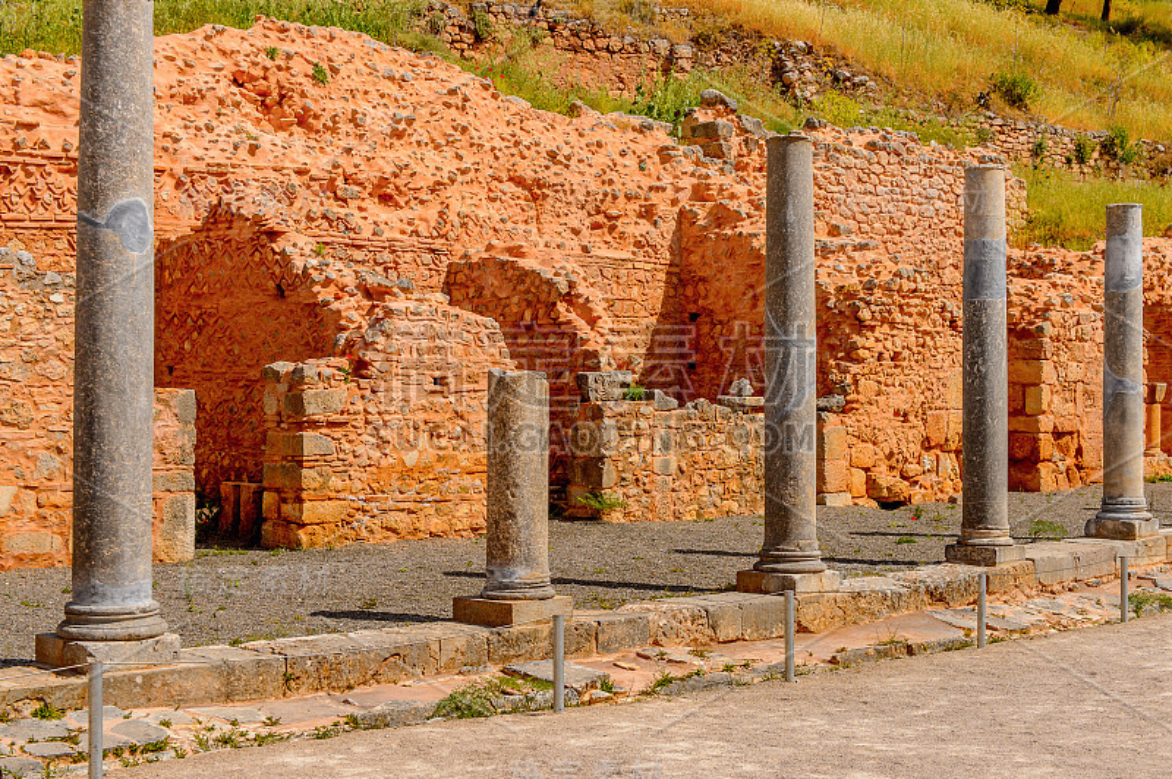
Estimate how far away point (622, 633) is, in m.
9.16
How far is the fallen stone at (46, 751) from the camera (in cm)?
632.8
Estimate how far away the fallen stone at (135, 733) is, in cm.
670.7
